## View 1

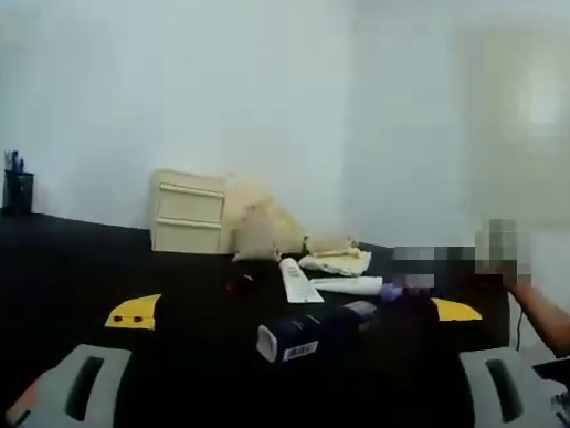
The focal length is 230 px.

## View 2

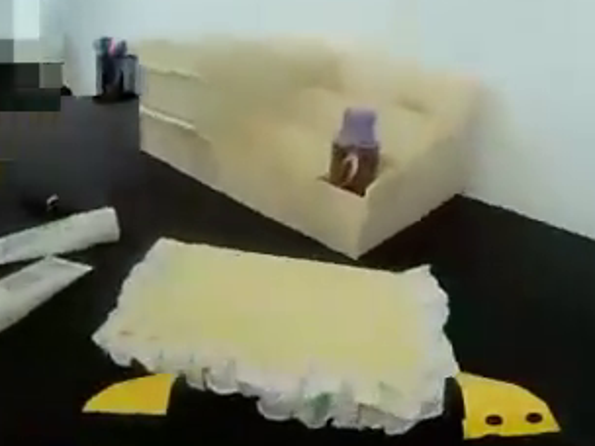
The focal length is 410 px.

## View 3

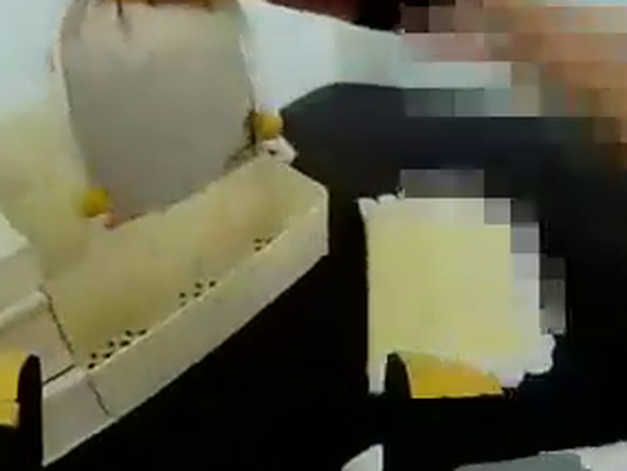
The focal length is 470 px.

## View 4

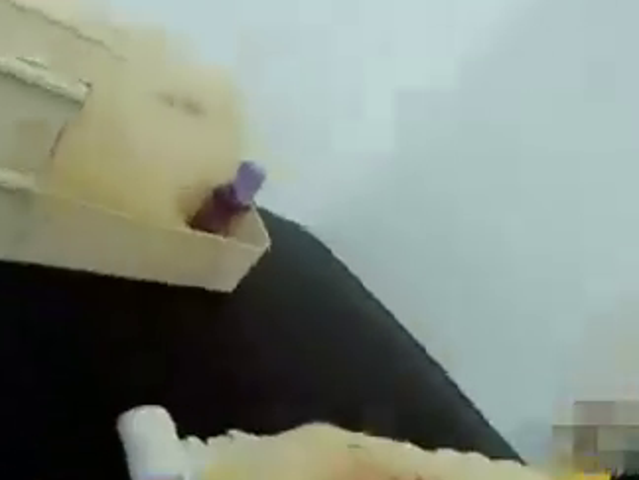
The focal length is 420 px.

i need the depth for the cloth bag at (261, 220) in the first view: 0.443 m
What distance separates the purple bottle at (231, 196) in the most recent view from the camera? 0.344 m
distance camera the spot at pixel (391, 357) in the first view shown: 0.148 m
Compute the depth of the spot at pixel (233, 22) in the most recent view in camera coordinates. 0.438 m
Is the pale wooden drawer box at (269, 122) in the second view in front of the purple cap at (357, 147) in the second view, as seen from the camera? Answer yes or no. No
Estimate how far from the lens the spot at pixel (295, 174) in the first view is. 0.819 m
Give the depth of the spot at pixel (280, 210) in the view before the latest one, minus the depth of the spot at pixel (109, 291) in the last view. 0.114 m
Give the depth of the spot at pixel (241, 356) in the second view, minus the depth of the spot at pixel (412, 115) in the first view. -0.512 m
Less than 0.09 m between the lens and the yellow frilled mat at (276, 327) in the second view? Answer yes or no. No
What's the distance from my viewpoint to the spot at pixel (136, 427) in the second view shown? 0.077 m
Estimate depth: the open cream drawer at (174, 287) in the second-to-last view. 0.346 m
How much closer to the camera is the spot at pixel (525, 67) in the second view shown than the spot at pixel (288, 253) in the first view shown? 0.151 m
